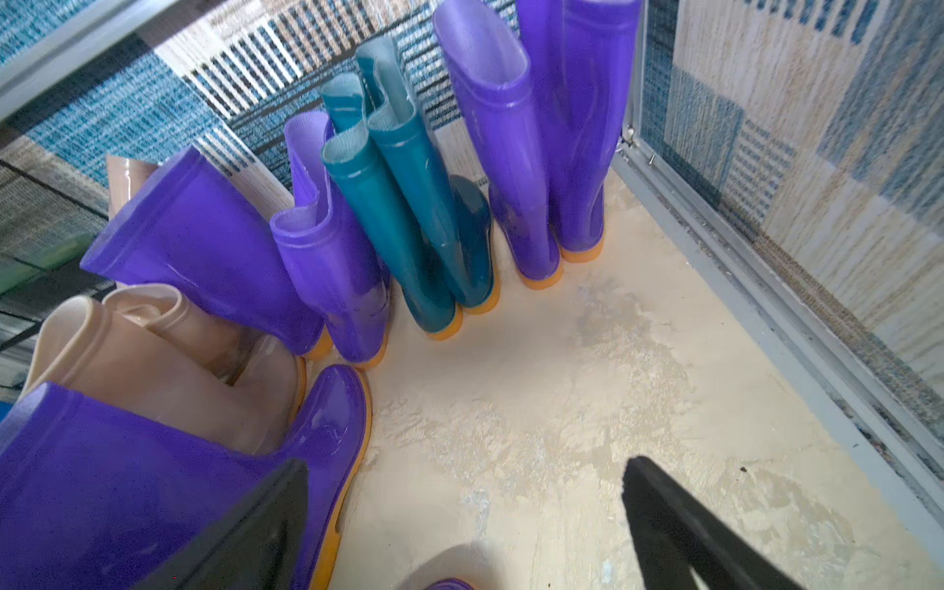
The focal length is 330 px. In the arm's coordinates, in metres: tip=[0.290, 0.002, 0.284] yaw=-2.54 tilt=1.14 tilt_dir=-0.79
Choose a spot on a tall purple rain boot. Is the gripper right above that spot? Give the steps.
Tall purple rain boot: at (113, 486)
Where the gripper would land: (573, 536)
Error right in the picture ≈ -0.262 m
Error up in the picture ≈ 0.015 m
Picture right, in the arm's axes = (cos(yaw), sin(yaw)) = (cos(-2.54), sin(-2.54)) = (-0.824, -0.566)
Picture up, in the arm's axes = (-sin(yaw), cos(yaw)) = (0.566, -0.824)
Move = error right × picture right + error up × picture up = -0.262 × (-0.824, -0.566) + 0.015 × (0.566, -0.824) = (0.224, 0.136) m
Goal = tip + move = (0.290, 0.002) + (0.224, 0.136) = (0.514, 0.138) m
Length of the move = √(0.224² + 0.136²) = 0.262 m
Lined up (within 0.02 m)? 0.262 ≥ 0.02, so no
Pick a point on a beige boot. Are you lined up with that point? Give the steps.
Beige boot: at (214, 340)
Where the gripper would land: (573, 536)
Error right in the picture ≈ -0.381 m
Error up in the picture ≈ 0.179 m
Picture right, in the arm's axes = (cos(yaw), sin(yaw)) = (cos(-2.54), sin(-2.54)) = (-0.824, -0.566)
Picture up, in the arm's axes = (-sin(yaw), cos(yaw)) = (0.566, -0.824)
Move = error right × picture right + error up × picture up = -0.381 × (-0.824, -0.566) + 0.179 × (0.566, -0.824) = (0.415, 0.068) m
Goal = tip + move = (0.290, 0.002) + (0.415, 0.068) = (0.705, 0.070) m
Length of the move = √(0.415² + 0.068²) = 0.421 m
Lined up (within 0.02 m)? 0.421 ≥ 0.02, so no
